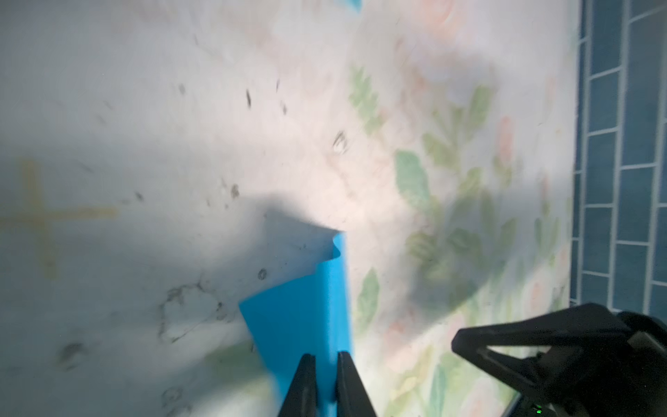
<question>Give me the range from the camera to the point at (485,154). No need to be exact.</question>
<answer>From the lens, the point at (485,154) is about 22 cm away.</answer>
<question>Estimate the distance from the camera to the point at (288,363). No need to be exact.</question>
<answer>The estimated depth of the point at (288,363) from the camera is 10 cm.</answer>
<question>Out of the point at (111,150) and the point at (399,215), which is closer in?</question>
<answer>In the comparison between the point at (111,150) and the point at (399,215), the closer to the camera is the point at (111,150).</answer>
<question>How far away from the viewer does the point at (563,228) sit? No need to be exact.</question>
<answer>The point at (563,228) sits 42 cm from the camera.</answer>
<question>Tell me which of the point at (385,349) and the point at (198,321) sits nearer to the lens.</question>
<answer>Looking at the point at (385,349) and the point at (198,321), the camera sits closer to the point at (198,321).</answer>
